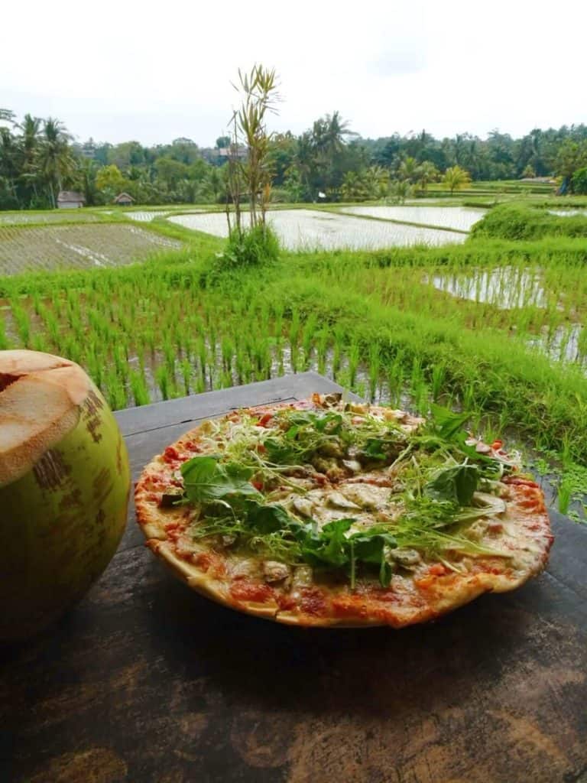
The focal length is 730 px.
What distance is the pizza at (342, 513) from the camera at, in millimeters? ~508mm.
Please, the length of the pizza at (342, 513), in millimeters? ~280mm.
